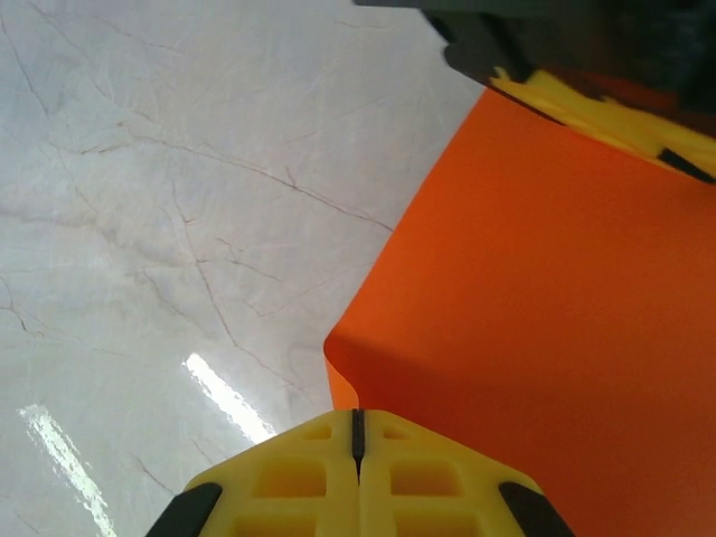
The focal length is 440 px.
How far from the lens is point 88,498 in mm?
141

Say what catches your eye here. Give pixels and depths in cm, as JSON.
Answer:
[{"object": "paper", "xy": [559, 291], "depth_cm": 10.6}]

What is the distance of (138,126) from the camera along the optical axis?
0.512 feet

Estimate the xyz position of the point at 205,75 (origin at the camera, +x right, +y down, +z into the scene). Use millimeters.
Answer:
(-51, -67, 150)

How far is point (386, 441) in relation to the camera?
0.076 metres

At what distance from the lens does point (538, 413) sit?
0.105 m

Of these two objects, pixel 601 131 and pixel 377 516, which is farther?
pixel 601 131

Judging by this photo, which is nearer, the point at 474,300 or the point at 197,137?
the point at 474,300

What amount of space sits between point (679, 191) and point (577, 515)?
0.078 m

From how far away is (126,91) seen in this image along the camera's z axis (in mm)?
160

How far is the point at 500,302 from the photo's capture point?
11.0cm

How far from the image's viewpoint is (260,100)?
14.2 centimetres

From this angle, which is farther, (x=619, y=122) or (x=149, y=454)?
(x=149, y=454)

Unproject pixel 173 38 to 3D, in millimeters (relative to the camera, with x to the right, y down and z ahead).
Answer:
(-64, -83, 157)

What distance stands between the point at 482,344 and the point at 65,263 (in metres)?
0.146

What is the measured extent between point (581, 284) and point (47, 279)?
0.175m

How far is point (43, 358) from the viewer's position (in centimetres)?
15.4

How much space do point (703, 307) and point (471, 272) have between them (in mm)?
50
